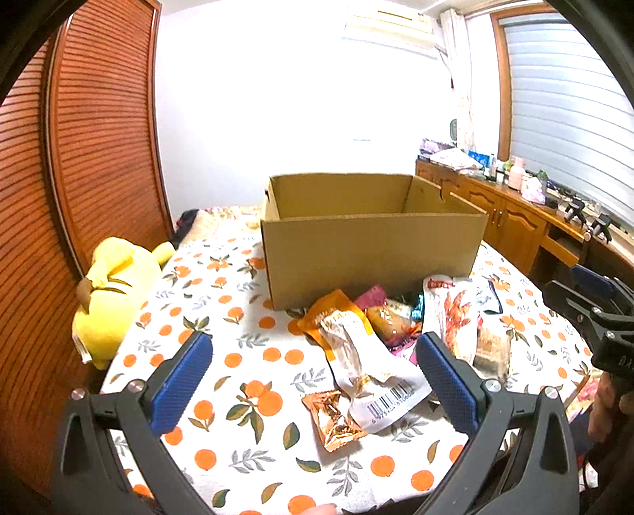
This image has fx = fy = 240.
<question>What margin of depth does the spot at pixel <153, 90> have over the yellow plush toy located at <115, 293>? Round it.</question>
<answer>Roughly 15in</answer>
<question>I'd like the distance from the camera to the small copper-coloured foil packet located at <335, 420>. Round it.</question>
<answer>Roughly 6in</answer>
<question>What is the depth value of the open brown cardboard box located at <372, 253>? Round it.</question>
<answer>Roughly 11in</answer>
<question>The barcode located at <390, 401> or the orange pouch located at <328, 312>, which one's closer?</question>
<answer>The barcode</answer>
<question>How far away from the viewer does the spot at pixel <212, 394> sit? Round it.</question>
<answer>Roughly 8in</answer>
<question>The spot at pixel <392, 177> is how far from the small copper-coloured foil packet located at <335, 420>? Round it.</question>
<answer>Roughly 18in</answer>
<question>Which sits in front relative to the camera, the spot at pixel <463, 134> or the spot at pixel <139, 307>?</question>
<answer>The spot at pixel <139, 307></answer>
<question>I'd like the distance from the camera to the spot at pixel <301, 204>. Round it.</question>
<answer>Roughly 18in</answer>
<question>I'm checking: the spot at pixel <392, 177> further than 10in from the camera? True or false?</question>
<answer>True</answer>
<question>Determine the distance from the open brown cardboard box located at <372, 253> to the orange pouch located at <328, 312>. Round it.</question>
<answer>Roughly 3in</answer>
